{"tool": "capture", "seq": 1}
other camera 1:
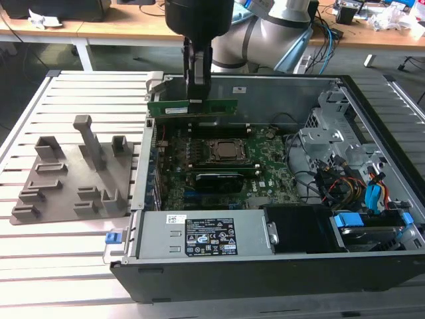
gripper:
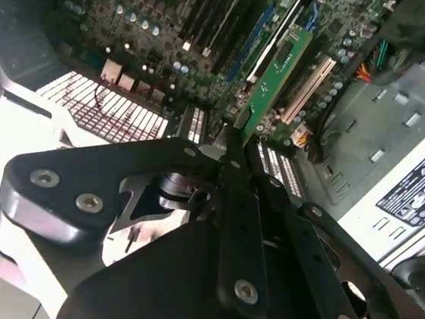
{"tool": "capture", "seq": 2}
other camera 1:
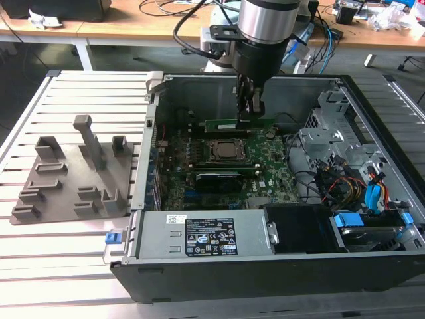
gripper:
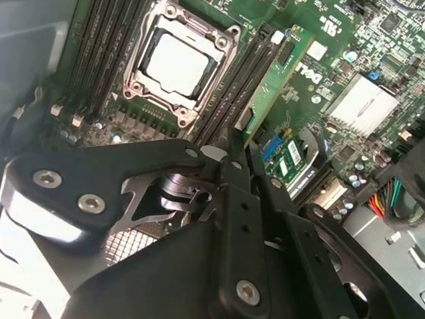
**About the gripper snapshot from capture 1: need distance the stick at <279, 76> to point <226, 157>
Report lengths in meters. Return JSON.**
{"estimate_m": 0.054}

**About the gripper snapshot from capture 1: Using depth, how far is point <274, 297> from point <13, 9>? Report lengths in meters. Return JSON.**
{"estimate_m": 0.322}

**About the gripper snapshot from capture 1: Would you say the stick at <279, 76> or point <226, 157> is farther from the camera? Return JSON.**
{"estimate": "stick at <279, 76>"}

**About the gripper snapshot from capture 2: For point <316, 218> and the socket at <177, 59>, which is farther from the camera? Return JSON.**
{"estimate": "socket at <177, 59>"}

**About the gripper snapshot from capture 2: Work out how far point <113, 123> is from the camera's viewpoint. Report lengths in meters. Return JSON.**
{"estimate_m": 0.290}

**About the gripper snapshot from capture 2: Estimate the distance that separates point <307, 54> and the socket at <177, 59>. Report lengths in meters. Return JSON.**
{"estimate_m": 0.109}

